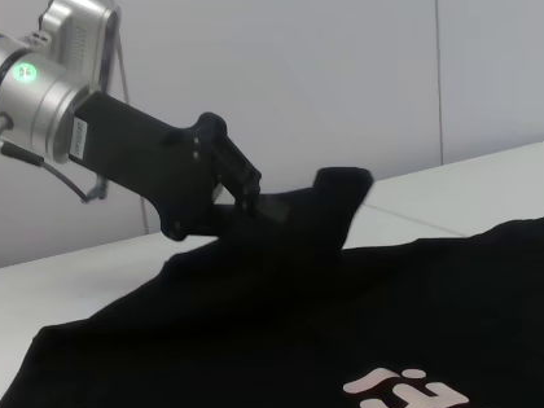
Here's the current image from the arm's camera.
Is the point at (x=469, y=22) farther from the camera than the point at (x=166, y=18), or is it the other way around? the point at (x=469, y=22)
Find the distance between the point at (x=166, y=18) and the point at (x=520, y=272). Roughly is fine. around 0.46 metres
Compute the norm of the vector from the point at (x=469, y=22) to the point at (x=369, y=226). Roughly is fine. around 0.36 metres
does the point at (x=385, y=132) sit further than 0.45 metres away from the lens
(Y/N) Y
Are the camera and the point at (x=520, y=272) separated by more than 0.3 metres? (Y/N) Y
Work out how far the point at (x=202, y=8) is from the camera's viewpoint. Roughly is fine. around 0.85 metres
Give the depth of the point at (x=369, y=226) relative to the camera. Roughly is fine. around 0.76 metres
